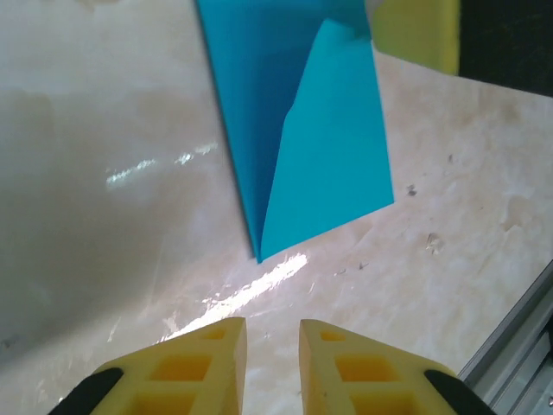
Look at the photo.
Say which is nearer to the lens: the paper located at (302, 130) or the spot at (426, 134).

The paper located at (302, 130).

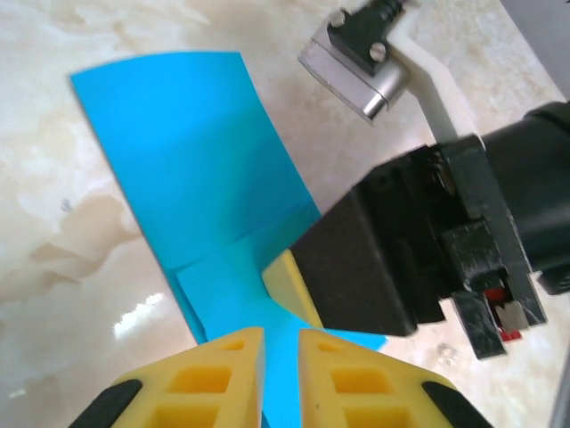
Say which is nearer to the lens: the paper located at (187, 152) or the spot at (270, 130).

The paper located at (187, 152).

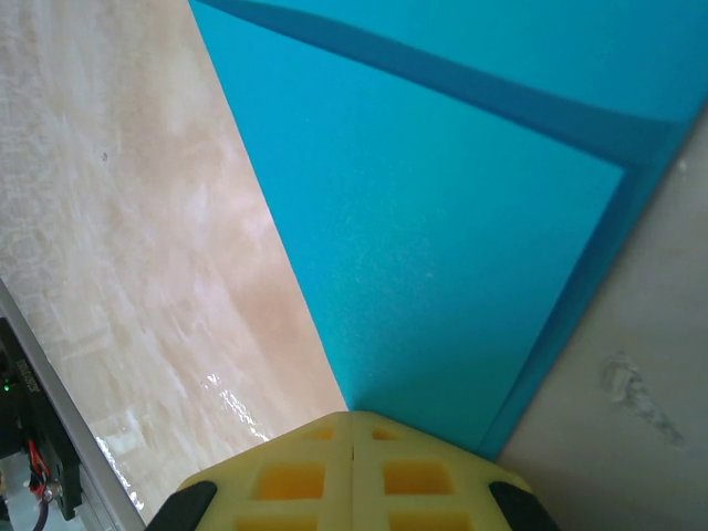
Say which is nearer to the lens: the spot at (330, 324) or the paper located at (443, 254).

The paper located at (443, 254).

